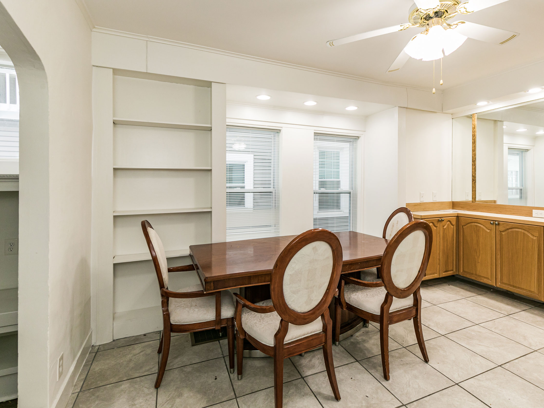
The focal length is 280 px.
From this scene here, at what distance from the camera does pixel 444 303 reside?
3006 millimetres

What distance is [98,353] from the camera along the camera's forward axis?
224 centimetres

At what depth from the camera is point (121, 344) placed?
7.81 feet

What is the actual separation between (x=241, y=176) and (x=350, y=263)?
6.37 ft

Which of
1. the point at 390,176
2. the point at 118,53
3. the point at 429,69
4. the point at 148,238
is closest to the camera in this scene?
the point at 148,238

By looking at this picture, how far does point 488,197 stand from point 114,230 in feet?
14.2

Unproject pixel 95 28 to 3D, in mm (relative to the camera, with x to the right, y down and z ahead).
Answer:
(-1421, -1421, 2326)

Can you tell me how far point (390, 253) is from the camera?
1.72 m

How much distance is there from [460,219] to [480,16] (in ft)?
7.74

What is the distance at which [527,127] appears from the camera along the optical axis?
306 cm

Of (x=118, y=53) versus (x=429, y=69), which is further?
(x=429, y=69)

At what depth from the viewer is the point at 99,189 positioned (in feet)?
7.75

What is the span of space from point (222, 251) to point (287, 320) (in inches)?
37.5

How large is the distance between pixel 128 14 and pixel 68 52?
62 centimetres

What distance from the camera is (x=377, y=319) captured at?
184cm

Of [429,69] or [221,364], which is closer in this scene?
[221,364]

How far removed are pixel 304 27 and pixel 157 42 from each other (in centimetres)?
128

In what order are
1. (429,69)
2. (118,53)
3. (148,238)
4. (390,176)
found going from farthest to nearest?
(390,176), (429,69), (118,53), (148,238)

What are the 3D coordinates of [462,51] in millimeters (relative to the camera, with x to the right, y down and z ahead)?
(1814, -1453, 2579)

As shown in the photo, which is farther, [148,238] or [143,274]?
[143,274]

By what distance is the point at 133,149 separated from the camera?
8.62ft

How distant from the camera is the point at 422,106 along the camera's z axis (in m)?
3.58

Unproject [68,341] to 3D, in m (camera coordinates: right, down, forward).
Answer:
(-1.29, 0.88, 1.84)
